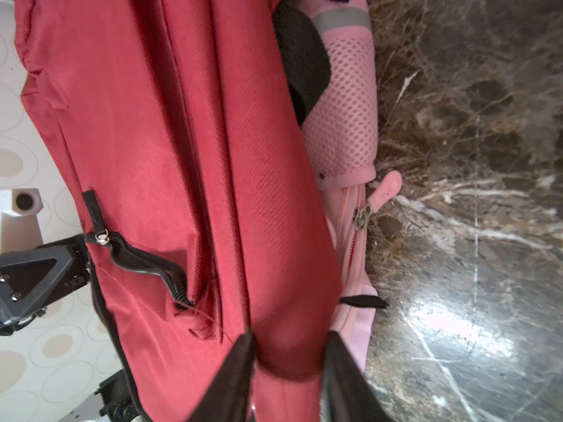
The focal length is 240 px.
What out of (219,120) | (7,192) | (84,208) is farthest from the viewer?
(7,192)

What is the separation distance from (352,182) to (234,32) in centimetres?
9.2

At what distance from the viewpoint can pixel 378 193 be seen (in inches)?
6.27

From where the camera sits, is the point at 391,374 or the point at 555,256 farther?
the point at 391,374

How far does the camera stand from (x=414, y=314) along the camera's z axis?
0.163m

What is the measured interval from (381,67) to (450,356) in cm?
18.0

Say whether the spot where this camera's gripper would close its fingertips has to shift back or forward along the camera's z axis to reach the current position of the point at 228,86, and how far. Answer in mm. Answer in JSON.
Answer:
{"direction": "back", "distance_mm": 18}

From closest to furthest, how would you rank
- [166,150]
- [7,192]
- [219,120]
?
[219,120] < [166,150] < [7,192]

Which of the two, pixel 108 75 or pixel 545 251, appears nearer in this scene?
pixel 545 251

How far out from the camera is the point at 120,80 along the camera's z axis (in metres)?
0.122

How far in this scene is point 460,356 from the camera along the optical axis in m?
0.148

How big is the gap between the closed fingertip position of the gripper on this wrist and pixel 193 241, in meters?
0.062

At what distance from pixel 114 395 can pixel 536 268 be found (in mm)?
643

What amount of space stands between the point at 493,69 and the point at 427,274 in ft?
0.364

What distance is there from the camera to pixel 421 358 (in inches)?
6.52

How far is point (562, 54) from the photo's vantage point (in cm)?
9.8

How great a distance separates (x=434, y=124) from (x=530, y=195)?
0.186 feet

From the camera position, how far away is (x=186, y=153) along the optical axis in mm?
106

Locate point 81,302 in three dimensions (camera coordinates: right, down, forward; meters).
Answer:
(-0.554, 0.236, 0.669)

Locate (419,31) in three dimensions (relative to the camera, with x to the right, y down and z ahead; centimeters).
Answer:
(7.9, -9.5, 13.2)

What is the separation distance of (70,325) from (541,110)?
947 millimetres

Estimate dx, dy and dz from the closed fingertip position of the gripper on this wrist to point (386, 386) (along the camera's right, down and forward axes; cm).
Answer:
(8.2, 8.3, 9.5)

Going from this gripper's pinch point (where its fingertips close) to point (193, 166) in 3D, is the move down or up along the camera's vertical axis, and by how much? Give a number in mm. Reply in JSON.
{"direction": "up", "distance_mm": 69}

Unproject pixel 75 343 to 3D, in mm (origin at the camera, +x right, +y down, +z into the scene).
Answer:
(-571, 343, 671)

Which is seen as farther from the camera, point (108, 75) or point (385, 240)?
point (385, 240)

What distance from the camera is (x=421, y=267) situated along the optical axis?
15.4 cm

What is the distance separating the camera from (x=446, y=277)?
14.5 centimetres
